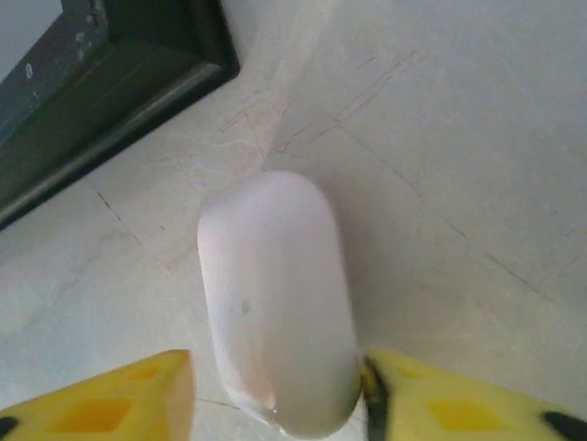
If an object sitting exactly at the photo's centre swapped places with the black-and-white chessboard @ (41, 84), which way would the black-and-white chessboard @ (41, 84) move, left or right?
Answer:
right
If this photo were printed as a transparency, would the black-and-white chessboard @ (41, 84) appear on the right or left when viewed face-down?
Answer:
right
